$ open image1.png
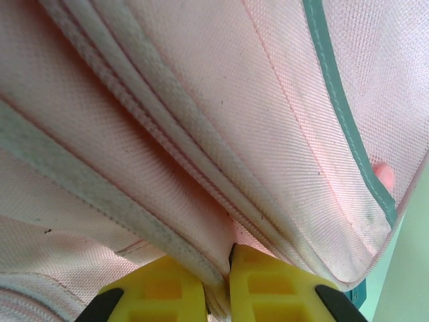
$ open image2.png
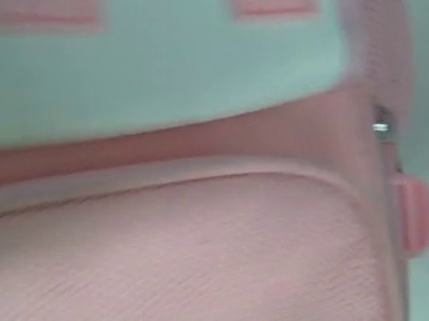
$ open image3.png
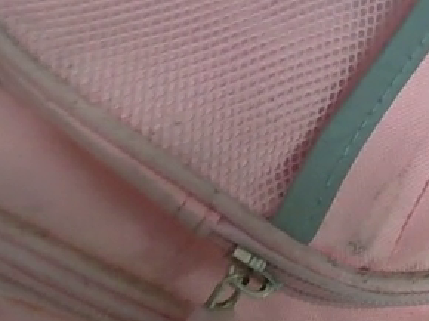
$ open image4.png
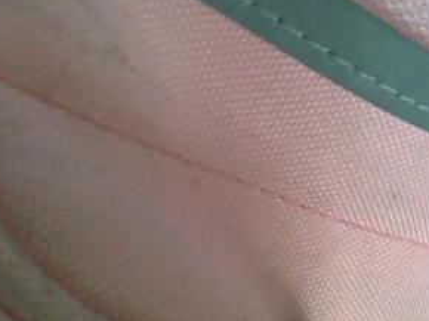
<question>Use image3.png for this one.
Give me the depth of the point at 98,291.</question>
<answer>Measured from the camera, the point at 98,291 is 13.6 cm away.</answer>
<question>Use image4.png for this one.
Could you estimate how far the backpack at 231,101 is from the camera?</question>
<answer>Measured from the camera, the backpack at 231,101 is 8.7 cm away.</answer>
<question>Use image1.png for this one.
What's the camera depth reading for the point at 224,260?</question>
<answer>Relative to the camera, the point at 224,260 sits at a depth of 7.7 cm.</answer>
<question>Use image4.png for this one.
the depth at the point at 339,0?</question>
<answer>Looking through the camera, the point at 339,0 is about 9.3 cm away.</answer>
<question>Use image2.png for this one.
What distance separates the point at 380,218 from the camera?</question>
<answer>The distance from the camera to the point at 380,218 is 18.4 cm.</answer>
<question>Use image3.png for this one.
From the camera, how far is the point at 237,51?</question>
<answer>The camera's distance to the point at 237,51 comes out to 12.7 cm.</answer>
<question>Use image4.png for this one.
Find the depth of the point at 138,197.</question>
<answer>Along the camera's viewing axis, the point at 138,197 is 8.0 cm out.</answer>
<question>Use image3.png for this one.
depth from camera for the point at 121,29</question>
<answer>The z-distance from the camera to the point at 121,29 is 12.4 cm.</answer>
